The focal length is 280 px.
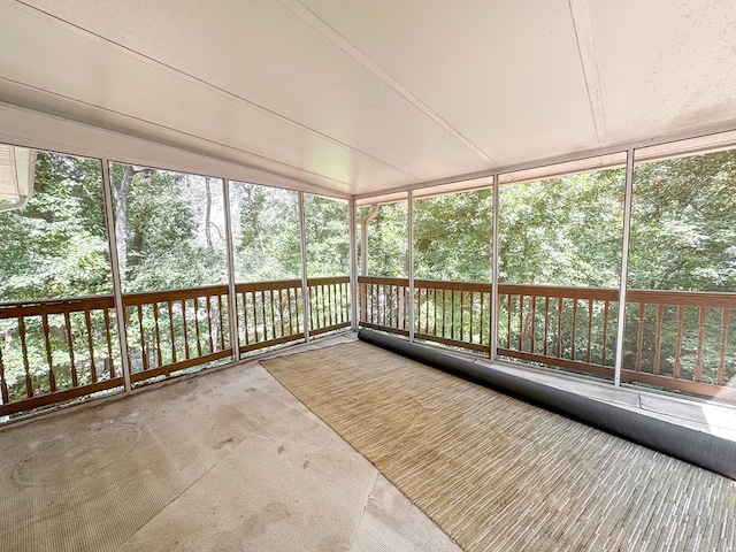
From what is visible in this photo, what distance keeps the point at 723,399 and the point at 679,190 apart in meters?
3.56

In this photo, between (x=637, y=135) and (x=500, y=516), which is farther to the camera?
(x=637, y=135)

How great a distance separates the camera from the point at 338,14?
1.10 metres

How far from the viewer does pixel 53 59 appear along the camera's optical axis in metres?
1.46

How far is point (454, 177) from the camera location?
3.49 meters

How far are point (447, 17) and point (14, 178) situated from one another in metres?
4.03

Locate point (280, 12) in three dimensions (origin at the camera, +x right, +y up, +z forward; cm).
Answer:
(-35, 104, 110)

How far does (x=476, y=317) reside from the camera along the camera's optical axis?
6418mm

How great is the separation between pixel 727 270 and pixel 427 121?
16.1 feet

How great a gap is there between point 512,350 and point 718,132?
2518 millimetres

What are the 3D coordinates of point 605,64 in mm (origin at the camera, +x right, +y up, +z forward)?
(1150, 1022, 1354)

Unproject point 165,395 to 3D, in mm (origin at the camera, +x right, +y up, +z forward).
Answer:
(-1945, -1141, 2682)

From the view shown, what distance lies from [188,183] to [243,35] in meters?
4.26

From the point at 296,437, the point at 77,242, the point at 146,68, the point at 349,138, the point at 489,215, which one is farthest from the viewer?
the point at 489,215

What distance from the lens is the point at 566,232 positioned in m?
5.12

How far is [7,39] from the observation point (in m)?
1.29

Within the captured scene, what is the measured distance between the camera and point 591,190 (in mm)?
5012

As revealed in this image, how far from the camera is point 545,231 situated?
529 centimetres

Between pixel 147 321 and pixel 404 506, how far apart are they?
15.3ft

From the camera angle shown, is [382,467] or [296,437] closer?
[382,467]

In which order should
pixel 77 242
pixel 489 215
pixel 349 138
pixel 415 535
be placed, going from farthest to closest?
pixel 489 215 > pixel 77 242 > pixel 349 138 > pixel 415 535

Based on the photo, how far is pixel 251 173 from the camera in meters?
3.41

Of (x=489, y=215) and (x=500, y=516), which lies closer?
(x=500, y=516)
